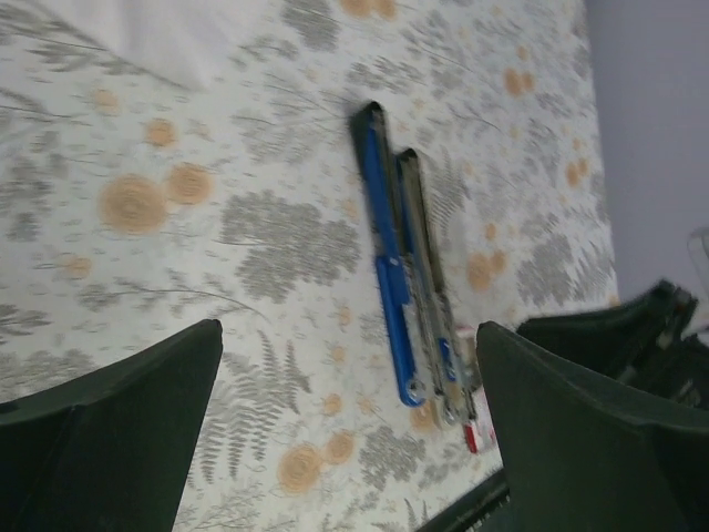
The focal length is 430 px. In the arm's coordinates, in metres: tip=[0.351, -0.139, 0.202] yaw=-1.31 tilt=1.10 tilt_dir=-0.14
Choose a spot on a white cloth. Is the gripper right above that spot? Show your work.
White cloth: pixel (181, 39)
Going straight down, the gripper lands at: (182, 315)
Error right in the image ~ -0.018 m
Error up in the image ~ 0.181 m
Image right, in the arm's axes = (cos(yaw), sin(yaw)) = (cos(-1.31), sin(-1.31)) = (0.258, -0.966)
Image up, in the arm's axes = (-sin(yaw), cos(yaw)) = (0.966, 0.258)
Move = error right * image right + error up * image up = -0.018 * (0.258, -0.966) + 0.181 * (0.966, 0.258) = (0.170, 0.064) m
New position = tip + move = (0.351, -0.139) + (0.170, 0.064) = (0.521, -0.075) m
Length of the move = sqrt(0.170**2 + 0.064**2) = 0.182 m
Lined up (within 0.02 m)? 0.182 >= 0.02, so no
